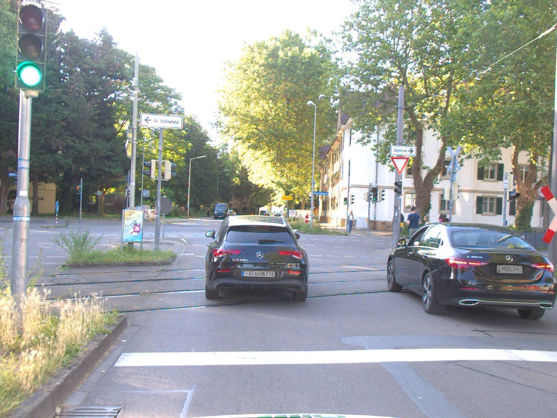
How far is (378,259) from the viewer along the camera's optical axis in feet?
64.5

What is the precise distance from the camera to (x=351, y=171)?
52.7 metres

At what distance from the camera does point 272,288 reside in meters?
8.88

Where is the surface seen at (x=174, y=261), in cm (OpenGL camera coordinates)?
(-287, -139, -1556)

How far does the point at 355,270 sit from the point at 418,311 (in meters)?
6.77

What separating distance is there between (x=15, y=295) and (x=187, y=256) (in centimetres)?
1166

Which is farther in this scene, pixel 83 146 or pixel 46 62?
pixel 83 146

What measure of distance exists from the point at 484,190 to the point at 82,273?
45467 millimetres

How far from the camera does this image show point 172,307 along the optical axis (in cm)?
891

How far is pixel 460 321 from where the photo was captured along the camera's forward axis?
27.1ft

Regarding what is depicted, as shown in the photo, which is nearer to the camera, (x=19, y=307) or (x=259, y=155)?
(x=19, y=307)

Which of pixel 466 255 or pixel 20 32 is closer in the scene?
pixel 20 32

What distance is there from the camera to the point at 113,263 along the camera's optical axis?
14038mm

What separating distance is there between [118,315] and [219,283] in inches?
77.1

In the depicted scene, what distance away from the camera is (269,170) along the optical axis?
223 feet

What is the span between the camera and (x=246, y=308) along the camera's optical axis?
29.5 feet

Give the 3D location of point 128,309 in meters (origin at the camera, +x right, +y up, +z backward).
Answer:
(-2.25, -1.45, -8.46)

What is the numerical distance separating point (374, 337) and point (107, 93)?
165 ft

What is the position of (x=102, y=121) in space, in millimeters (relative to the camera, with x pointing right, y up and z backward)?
(-17076, 8078, -54397)

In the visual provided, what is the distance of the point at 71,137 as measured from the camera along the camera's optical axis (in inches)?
1987

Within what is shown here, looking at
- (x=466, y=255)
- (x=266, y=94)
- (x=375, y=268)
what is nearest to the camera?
(x=466, y=255)

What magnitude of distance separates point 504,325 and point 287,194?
172 feet

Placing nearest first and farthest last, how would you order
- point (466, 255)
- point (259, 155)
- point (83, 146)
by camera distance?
point (466, 255) → point (83, 146) → point (259, 155)
